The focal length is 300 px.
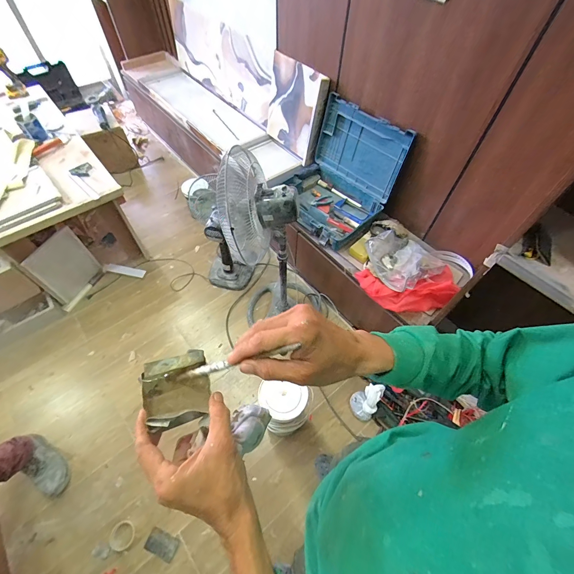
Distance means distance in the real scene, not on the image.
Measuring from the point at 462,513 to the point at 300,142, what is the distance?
1.845 meters

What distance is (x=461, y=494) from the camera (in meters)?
0.263

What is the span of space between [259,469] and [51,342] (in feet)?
4.183

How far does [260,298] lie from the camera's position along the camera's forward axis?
178.5 cm

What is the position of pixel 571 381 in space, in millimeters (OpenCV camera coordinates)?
(239, 80, 252)

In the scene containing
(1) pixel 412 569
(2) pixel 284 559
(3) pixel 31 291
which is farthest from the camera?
(3) pixel 31 291

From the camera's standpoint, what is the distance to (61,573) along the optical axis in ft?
3.637

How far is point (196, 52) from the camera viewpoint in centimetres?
216.5

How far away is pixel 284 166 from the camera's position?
1937mm

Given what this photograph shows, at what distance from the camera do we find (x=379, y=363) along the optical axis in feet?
1.034

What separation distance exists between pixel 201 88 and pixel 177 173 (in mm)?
668

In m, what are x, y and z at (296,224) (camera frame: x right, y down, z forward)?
(0.051, -0.325, 1.564)

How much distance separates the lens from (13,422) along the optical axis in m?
1.421

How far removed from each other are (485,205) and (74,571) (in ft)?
7.121

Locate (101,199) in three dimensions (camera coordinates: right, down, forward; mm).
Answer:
(-840, -398, 1356)

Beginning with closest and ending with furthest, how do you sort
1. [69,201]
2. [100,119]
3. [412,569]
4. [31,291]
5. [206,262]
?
[412,569] → [69,201] → [31,291] → [206,262] → [100,119]

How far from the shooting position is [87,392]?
1494mm

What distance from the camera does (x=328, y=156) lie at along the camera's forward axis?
1.643 metres

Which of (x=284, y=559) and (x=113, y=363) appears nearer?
(x=284, y=559)

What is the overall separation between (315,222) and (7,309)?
65.42 inches

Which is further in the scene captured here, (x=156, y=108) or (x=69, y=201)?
(x=156, y=108)

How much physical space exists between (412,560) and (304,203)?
1479 mm

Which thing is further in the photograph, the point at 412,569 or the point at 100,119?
the point at 100,119
